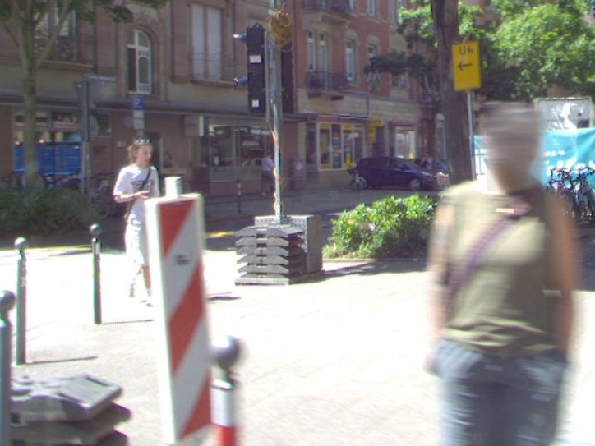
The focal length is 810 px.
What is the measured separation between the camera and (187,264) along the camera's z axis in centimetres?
397

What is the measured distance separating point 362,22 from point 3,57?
21290 mm

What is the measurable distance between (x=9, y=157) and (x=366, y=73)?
853 inches

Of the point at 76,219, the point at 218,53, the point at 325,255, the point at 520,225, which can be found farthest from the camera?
the point at 218,53

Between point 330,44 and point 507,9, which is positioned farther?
point 507,9

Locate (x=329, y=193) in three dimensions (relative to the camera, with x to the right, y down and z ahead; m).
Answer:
(1.41, -1.20, 33.28)

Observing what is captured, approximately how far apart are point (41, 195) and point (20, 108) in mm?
7046

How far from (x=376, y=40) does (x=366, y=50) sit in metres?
1.27

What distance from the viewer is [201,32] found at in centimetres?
3061

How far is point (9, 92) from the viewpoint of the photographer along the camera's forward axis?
23.9 meters

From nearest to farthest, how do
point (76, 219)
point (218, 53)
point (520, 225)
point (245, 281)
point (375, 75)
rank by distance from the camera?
point (520, 225), point (245, 281), point (76, 219), point (218, 53), point (375, 75)

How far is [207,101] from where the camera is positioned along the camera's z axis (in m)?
31.0

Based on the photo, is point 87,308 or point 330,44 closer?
point 87,308

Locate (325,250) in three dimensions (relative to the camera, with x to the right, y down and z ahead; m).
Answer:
(0.49, 0.43, 13.55)

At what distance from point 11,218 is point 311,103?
20.9m

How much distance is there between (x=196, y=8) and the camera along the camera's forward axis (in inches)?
1191

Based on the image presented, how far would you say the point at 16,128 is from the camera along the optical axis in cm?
2398

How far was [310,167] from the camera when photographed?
36155 millimetres

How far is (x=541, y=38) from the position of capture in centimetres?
3358

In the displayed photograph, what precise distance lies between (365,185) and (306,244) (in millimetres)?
22315

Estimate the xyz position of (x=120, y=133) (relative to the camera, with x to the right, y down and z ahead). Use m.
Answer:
(-5.71, -2.86, 27.25)

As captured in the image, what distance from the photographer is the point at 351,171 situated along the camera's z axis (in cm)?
3978

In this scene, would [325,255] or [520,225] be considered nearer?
[520,225]
